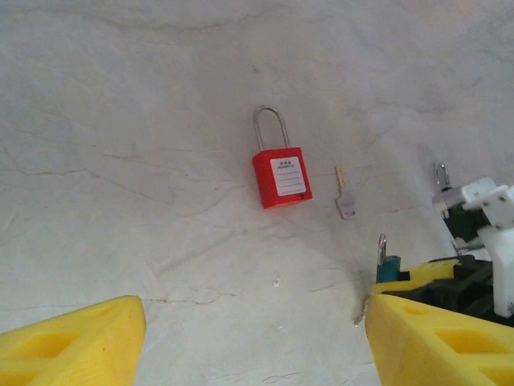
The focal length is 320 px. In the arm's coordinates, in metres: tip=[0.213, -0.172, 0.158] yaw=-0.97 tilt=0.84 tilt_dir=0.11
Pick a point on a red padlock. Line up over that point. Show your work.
Red padlock: at (281, 177)
Spot straight below the gripper: (156, 294)
Gap right in the image ≈ 0.086 m
Gap up in the image ≈ 0.089 m
Image right, in the arm's axes = (cos(yaw), sin(yaw)) = (cos(-0.97), sin(-0.97)) = (0.565, -0.825)
Image up, in the arm's axes = (-sin(yaw), cos(yaw)) = (0.825, 0.565)
Move = gap right × image right + gap up × image up = 0.086 × (0.565, -0.825) + 0.089 × (0.825, 0.565) = (0.122, -0.021) m
Target = tip + move = (0.213, -0.172) + (0.122, -0.021) = (0.335, -0.193) m
Length of the move = √(0.122² + (-0.021)²) = 0.124 m
Lined up to begin with (within 0.02 m)? 0.124 ≥ 0.02, so no
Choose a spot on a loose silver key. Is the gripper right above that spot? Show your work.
Loose silver key: at (344, 197)
Spot straight below the gripper: (156, 294)
Gap right in the image ≈ 0.168 m
Gap up in the image ≈ 0.085 m
Image right, in the arm's axes = (cos(yaw), sin(yaw)) = (cos(-0.97), sin(-0.97)) = (0.565, -0.825)
Image up, in the arm's axes = (-sin(yaw), cos(yaw)) = (0.825, 0.565)
Move = gap right × image right + gap up × image up = 0.168 × (0.565, -0.825) + 0.085 × (0.825, 0.565) = (0.165, -0.091) m
Target = tip + move = (0.213, -0.172) + (0.165, -0.091) = (0.378, -0.263) m
Length of the move = √(0.165² + (-0.091)²) = 0.188 m
Lined up (within 0.02 m)? 0.188 ≥ 0.02, so no
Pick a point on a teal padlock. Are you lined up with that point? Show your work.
Teal padlock: at (389, 264)
Spot straight below the gripper: (156, 294)
Gap right in the image ≈ 0.197 m
Gap up in the image ≈ 0.022 m
Image right, in the arm's axes = (cos(yaw), sin(yaw)) = (cos(-0.97), sin(-0.97)) = (0.565, -0.825)
Image up, in the arm's axes = (-sin(yaw), cos(yaw)) = (0.825, 0.565)
Move = gap right × image right + gap up × image up = 0.197 × (0.565, -0.825) + 0.022 × (0.825, 0.565) = (0.129, -0.150) m
Target = tip + move = (0.213, -0.172) + (0.129, -0.150) = (0.342, -0.322) m
Length of the move = √(0.129² + (-0.150)²) = 0.198 m
Lined up (within 0.02 m)? 0.198 ≥ 0.02, so no
